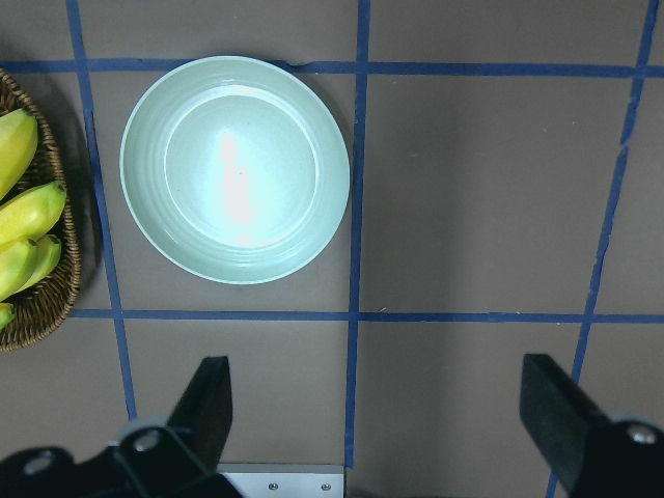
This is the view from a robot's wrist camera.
From the camera, how far is the surface at x=473, y=435, in m? 0.543
Find the depth of the surface at x=482, y=175. I need it in m. 0.444
How far into the scene is the surface at x=55, y=142, counting from the camera, in m? 0.432
The surface at x=10, y=356 — depth, in m? 0.506
Tell me the distance between the surface at x=482, y=175 and the surface at x=482, y=304. I need it in m. 0.131
Distance of the surface at x=528, y=61 from the lens, in m? 0.412
What's the depth of the surface at x=174, y=169 in this frame, in m? 0.433
Give me the range from the camera to the surface at x=482, y=304. I need it in m. 0.488
